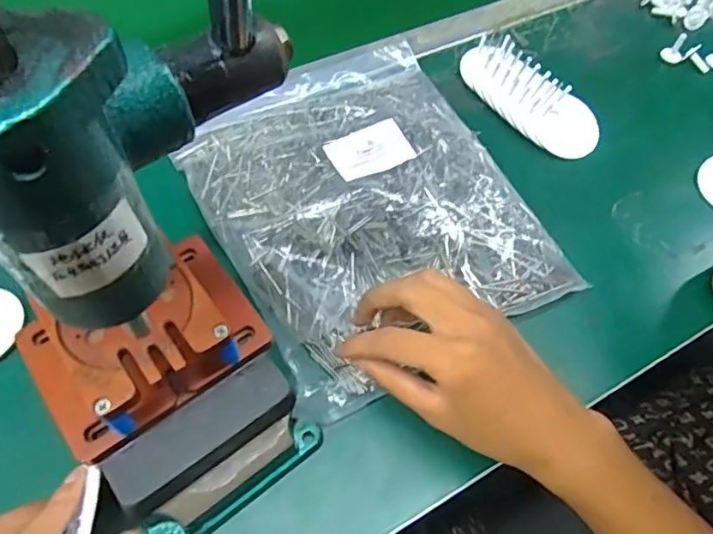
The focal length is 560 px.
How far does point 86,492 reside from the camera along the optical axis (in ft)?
0.966

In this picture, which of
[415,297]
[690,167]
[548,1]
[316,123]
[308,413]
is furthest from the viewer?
[548,1]

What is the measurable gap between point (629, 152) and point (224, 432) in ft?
1.342

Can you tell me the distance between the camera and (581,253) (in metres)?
0.457

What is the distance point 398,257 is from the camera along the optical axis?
0.397m

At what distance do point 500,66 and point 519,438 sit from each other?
1.130 ft

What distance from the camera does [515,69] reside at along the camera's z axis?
0.493m

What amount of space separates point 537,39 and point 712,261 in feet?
0.911

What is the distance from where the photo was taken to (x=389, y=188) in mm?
399

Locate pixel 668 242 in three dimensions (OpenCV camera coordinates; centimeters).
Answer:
(24.9, -2.0, 43.7)

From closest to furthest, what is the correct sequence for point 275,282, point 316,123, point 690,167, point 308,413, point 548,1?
1. point 308,413
2. point 275,282
3. point 316,123
4. point 690,167
5. point 548,1

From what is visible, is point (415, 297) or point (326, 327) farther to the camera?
point (326, 327)

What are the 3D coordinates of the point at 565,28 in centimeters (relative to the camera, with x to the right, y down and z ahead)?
(21.5, -24.6, 56.5)

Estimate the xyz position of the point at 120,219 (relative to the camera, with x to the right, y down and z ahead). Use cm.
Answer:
(-7.1, -1.4, 17.0)

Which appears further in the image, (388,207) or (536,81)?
(536,81)

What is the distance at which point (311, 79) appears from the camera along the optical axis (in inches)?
18.67

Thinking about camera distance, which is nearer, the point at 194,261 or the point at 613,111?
the point at 194,261

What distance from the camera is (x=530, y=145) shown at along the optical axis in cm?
47.9

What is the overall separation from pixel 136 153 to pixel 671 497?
33.2 cm

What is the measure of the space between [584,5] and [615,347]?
14.77 inches

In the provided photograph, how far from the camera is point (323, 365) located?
0.376m

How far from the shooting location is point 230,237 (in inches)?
16.01
